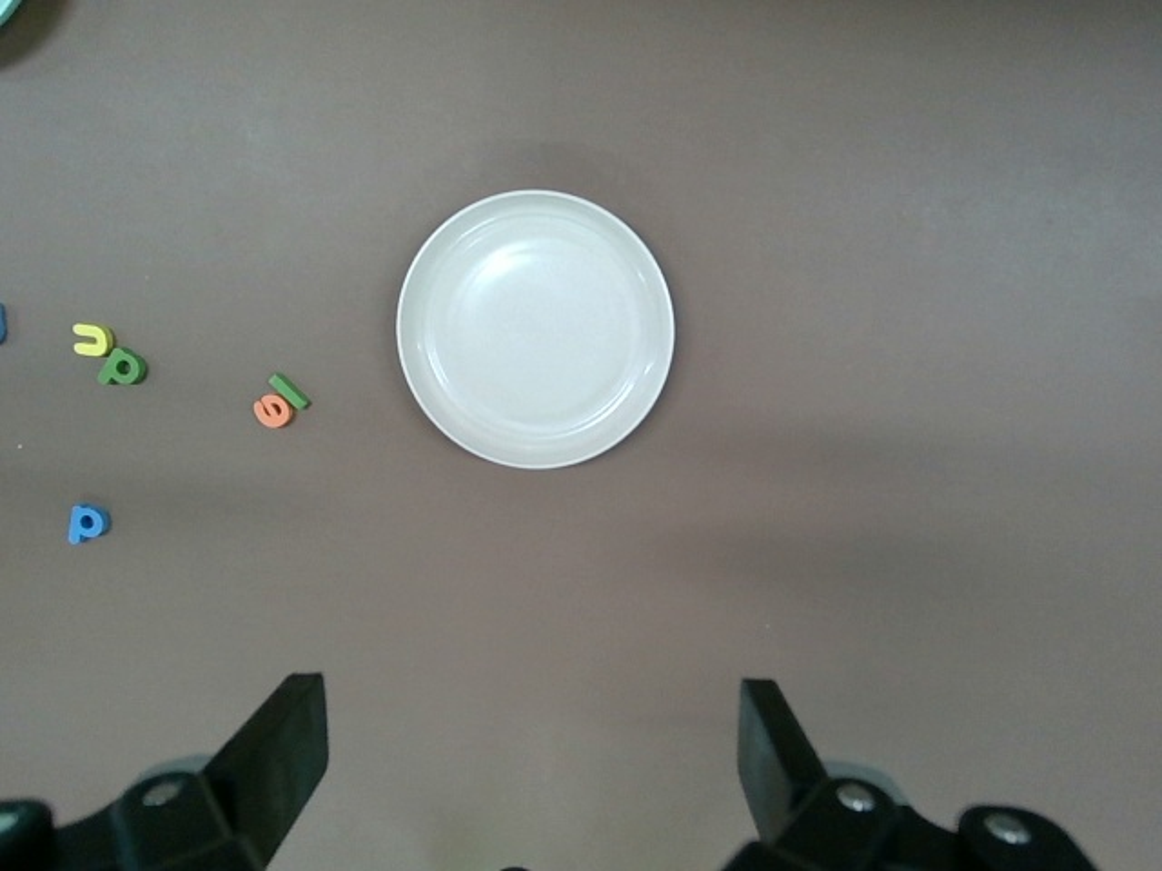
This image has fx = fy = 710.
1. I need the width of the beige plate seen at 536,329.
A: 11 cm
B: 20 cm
B
